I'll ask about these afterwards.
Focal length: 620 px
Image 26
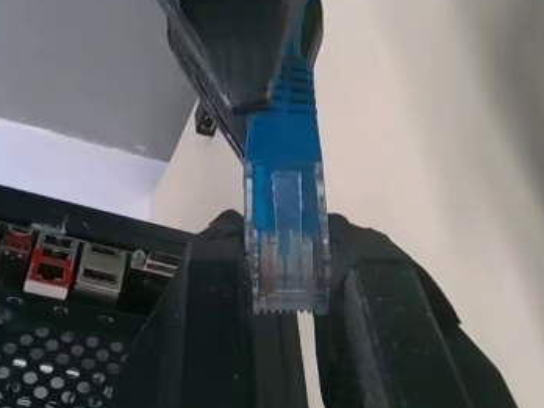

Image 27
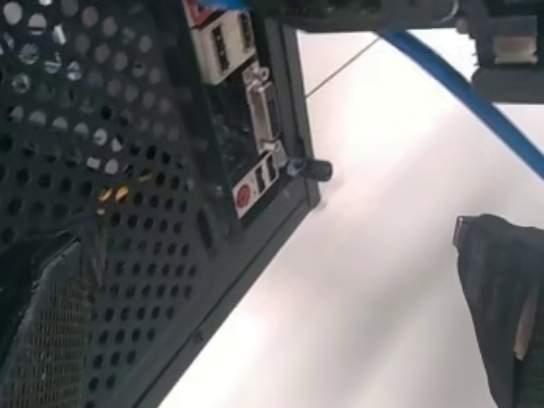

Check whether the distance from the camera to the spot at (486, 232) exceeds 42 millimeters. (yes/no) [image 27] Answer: yes
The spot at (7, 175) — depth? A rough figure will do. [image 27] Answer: It's about 143 millimeters away.
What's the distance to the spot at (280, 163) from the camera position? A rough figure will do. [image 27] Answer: Depth: 256 millimeters.
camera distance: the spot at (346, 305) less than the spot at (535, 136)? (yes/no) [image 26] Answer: yes
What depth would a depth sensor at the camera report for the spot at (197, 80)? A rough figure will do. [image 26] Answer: The spot at (197, 80) sits about 86 millimeters away.
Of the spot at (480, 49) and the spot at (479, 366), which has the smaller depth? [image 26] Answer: I'd say the spot at (479, 366).
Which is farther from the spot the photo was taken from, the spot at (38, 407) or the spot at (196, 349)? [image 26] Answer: The spot at (38, 407) is further.
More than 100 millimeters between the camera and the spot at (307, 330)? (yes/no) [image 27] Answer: yes
